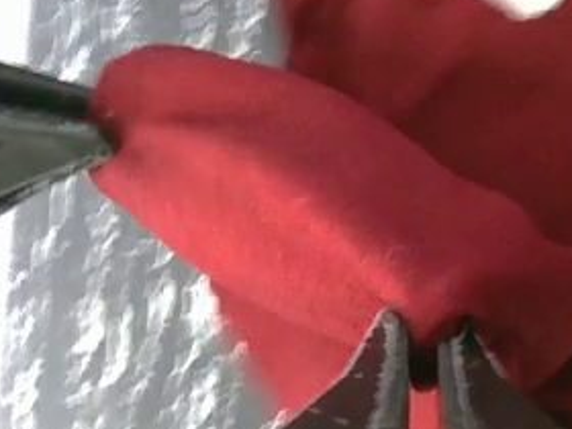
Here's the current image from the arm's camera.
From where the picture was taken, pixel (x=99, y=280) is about 608 millimeters away.
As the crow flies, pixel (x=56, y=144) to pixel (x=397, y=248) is 174 millimeters.
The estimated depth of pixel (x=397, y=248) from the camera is 161 millimeters.
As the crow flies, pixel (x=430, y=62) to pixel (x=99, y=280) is 393 millimeters.
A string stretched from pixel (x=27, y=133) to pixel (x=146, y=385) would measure 276 millimeters.
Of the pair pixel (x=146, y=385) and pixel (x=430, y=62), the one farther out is pixel (x=146, y=385).
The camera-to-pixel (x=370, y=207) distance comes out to 179 millimeters.
